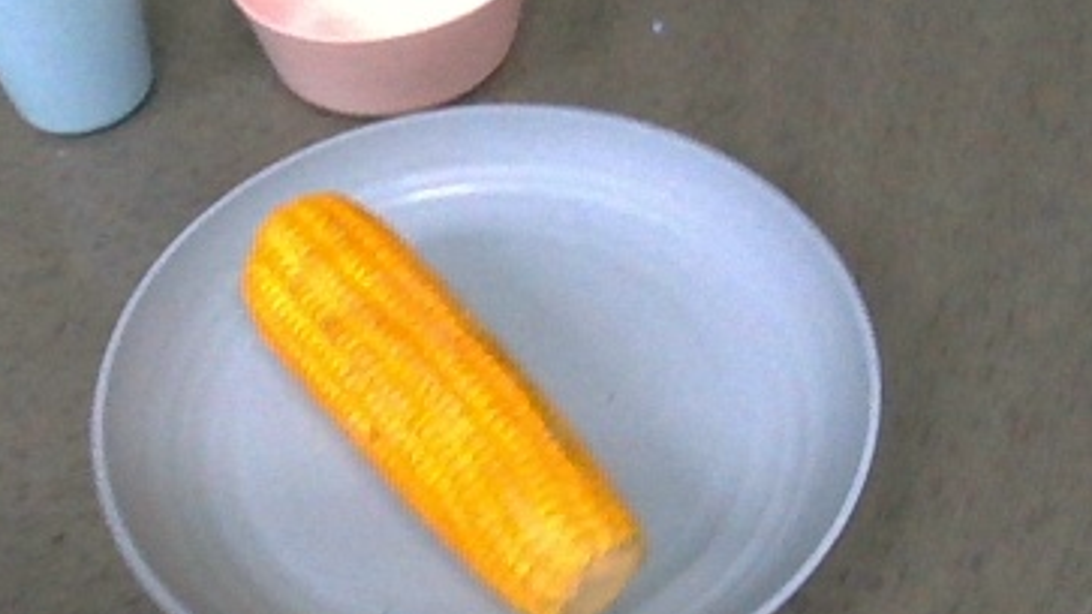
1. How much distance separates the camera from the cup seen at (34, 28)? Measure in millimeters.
429 mm
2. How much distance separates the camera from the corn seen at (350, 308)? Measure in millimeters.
336 mm
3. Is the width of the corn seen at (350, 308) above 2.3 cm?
Yes
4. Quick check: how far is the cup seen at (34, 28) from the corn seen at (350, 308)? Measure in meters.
0.189 m
